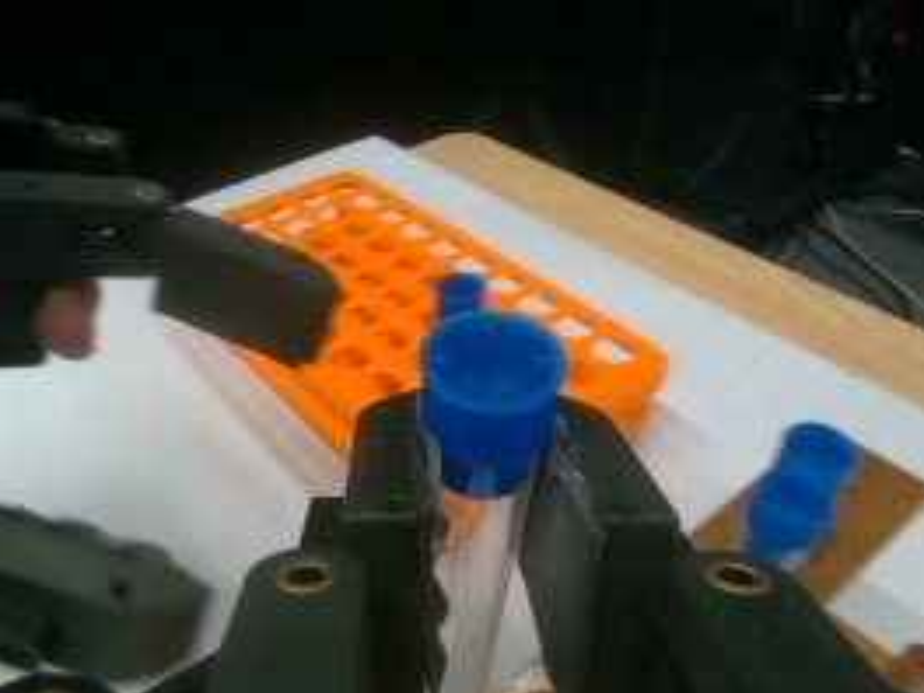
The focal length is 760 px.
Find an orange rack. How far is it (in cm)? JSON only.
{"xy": [383, 243], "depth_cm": 39.9}
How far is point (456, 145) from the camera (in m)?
0.64
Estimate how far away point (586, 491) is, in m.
0.07
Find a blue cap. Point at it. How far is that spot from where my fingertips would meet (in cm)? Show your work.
Where the fingertips would meet: at (461, 463), depth ≈ 11.2 cm
Blue cap: at (491, 358), depth ≈ 7.8 cm
Forward = object depth − fingertip depth = 7.8 − 11.2 = -3.4 cm
Right of the fingertips ≈ 0.0 cm
Down from the fingertips ≈ -1.3 cm
Total distance = √(forward² + right² + down²) = √((-3.4)² + 0.0² + (-1.3)²) = 3.6 cm
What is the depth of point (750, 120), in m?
1.42
